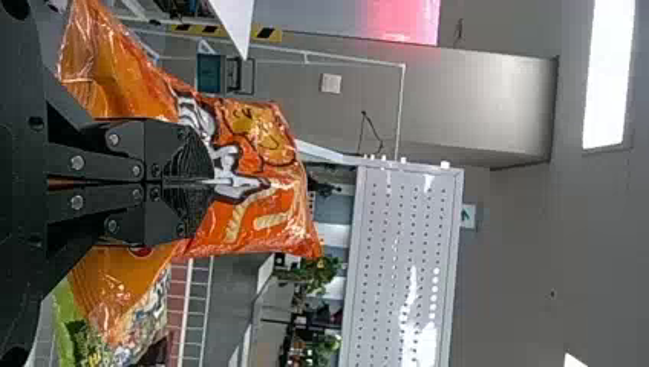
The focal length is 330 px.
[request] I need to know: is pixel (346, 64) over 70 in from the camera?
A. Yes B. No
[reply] A.
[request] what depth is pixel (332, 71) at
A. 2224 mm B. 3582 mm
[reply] A.
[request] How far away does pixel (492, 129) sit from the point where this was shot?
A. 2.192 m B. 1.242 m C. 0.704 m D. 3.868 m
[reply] A.
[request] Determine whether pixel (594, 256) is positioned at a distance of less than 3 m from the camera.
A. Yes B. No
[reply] A.
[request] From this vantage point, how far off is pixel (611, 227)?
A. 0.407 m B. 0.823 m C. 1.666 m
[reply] C.
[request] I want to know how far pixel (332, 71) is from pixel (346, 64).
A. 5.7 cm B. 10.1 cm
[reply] B.
